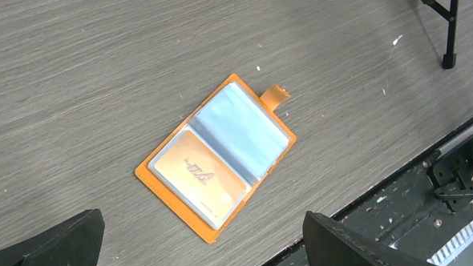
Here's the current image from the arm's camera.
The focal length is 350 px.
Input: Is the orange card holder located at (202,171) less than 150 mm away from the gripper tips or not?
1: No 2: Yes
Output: 1
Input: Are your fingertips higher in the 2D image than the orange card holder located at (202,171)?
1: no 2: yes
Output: 1
